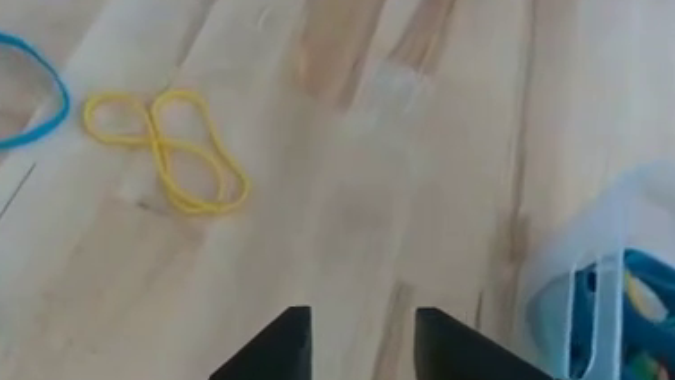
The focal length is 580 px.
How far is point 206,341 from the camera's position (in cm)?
23.1

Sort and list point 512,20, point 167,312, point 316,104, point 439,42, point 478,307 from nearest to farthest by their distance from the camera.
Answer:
point 167,312 < point 478,307 < point 316,104 < point 439,42 < point 512,20

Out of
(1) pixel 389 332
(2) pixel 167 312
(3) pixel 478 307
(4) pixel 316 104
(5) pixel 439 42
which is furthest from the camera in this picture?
(5) pixel 439 42

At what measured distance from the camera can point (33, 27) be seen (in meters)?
0.27

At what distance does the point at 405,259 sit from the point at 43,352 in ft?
0.53

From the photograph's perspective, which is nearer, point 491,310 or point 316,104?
point 491,310

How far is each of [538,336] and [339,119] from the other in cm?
14.4

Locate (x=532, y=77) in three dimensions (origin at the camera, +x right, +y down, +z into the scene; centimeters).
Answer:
(12.0, -6.9, 37.0)

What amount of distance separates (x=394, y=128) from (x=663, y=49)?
0.24 m

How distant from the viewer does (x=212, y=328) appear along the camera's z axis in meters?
0.23

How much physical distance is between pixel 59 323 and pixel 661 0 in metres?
0.47

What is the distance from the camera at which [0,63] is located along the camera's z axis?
0.853ft

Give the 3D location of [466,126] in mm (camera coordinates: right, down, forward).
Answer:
(72, -35, 332)

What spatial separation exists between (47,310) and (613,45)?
386mm

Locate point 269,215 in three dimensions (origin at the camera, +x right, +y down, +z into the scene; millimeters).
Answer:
(-31, 12, 267)

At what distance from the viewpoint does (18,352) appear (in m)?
0.21

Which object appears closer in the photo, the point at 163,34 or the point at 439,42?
the point at 163,34

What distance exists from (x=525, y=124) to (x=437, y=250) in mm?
109

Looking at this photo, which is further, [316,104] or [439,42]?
[439,42]

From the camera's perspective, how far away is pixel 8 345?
20.7 cm

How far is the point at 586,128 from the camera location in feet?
1.19

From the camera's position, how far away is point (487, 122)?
0.34 metres

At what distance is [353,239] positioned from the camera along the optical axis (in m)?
0.28
